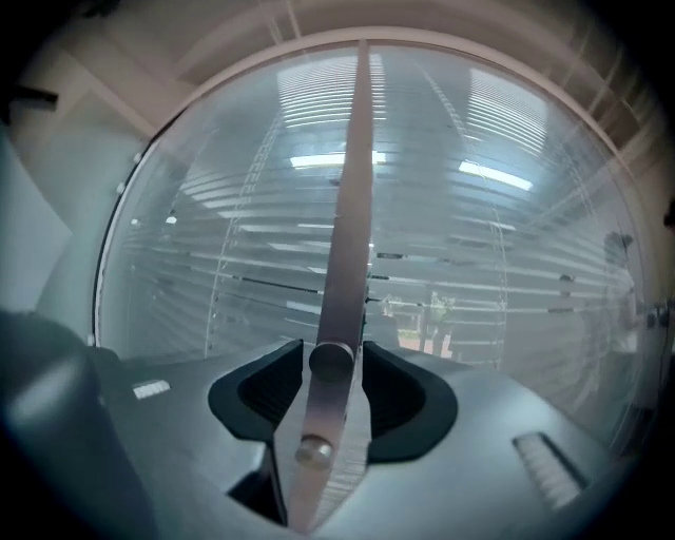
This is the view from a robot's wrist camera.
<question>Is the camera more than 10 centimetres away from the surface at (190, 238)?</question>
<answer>yes</answer>
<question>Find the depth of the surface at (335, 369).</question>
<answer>9.5 centimetres</answer>
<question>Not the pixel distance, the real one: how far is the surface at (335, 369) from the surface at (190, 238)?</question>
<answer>32.1 centimetres</answer>
